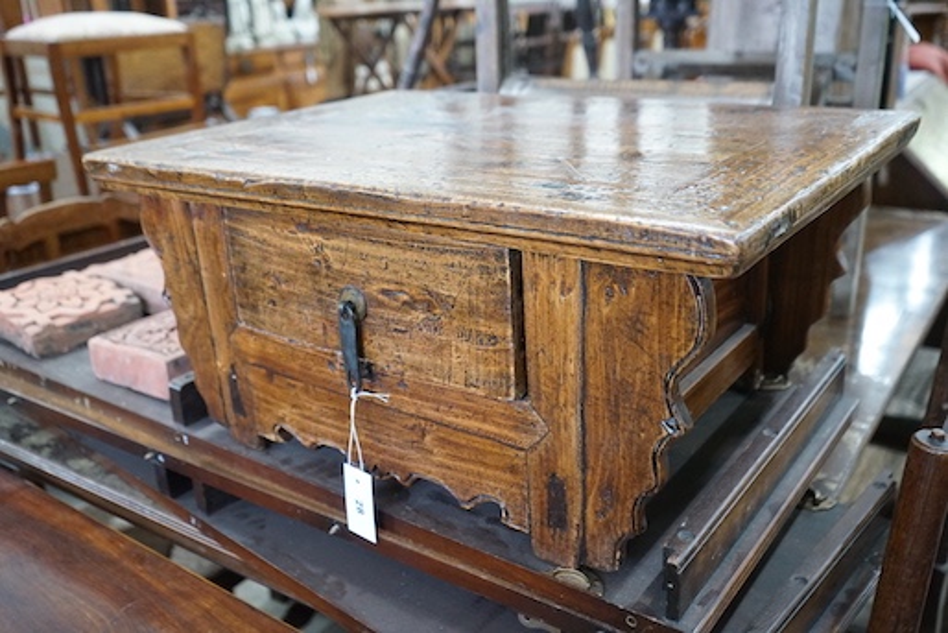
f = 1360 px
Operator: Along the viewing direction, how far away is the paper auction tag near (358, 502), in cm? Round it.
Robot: around 107 centimetres
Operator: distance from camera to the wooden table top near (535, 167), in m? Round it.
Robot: around 0.99 metres
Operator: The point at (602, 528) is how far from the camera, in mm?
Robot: around 951 millimetres
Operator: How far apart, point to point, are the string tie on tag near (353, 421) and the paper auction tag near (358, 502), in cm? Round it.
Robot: around 7 centimetres
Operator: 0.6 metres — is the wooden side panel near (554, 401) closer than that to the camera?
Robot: no
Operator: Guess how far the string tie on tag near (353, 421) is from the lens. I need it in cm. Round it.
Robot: around 105 centimetres
